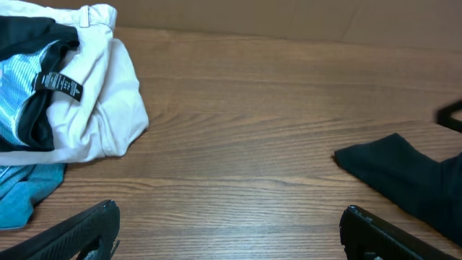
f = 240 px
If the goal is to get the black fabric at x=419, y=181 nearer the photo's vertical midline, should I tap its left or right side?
Right
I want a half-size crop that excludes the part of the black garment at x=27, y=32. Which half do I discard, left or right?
Left
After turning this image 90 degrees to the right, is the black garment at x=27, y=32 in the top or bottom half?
Top
